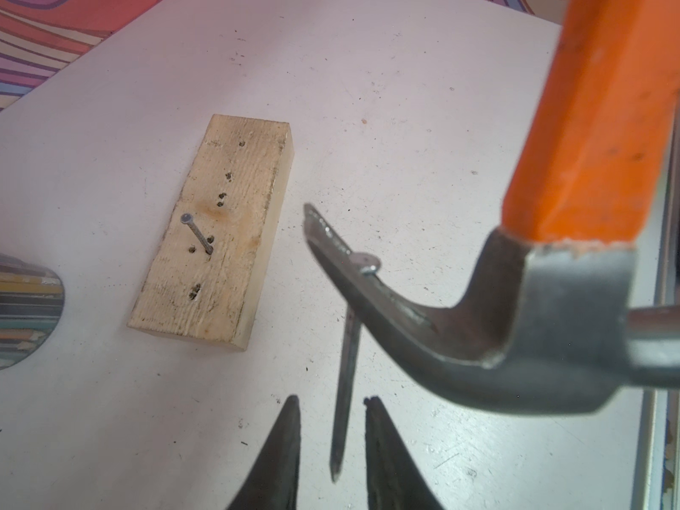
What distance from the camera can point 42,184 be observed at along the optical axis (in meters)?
0.289

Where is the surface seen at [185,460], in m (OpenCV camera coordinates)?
(-0.111, 0.138, 0.202)

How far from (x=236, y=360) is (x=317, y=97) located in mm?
294

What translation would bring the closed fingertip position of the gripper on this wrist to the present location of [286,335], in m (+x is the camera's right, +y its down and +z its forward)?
(-0.042, 0.014, 0.143)

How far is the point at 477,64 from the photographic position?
38.4 centimetres

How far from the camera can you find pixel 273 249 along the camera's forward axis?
26.9 centimetres

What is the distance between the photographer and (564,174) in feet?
0.190

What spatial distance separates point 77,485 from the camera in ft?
0.637

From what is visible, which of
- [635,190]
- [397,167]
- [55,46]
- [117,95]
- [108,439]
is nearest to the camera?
[635,190]

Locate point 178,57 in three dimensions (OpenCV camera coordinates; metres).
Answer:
(-0.218, -0.250, 0.374)

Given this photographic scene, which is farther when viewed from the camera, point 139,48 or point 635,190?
point 139,48

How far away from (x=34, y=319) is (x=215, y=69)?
0.322m

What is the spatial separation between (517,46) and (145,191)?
507 mm

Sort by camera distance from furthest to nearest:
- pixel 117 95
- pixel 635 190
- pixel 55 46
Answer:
pixel 55 46, pixel 117 95, pixel 635 190

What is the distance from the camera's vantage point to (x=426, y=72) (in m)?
0.375

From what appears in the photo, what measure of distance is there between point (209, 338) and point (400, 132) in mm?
282

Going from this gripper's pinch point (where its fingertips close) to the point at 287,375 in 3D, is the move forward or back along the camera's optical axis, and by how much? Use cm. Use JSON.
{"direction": "forward", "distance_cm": 13.1}

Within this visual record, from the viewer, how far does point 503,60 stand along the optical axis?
389mm

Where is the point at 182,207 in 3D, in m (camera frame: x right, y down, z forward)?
(-0.135, -0.038, 0.239)

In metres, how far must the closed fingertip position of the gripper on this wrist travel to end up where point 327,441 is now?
0.140

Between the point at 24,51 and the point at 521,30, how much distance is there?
671mm

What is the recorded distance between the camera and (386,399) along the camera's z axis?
22.3cm

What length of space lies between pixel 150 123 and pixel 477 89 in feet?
1.317

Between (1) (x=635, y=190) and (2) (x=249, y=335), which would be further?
(2) (x=249, y=335)

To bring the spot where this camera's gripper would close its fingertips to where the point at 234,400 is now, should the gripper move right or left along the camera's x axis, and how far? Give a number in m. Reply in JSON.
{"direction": "left", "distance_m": 0.079}

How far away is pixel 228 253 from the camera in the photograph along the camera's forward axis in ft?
0.735

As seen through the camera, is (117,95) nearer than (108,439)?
No
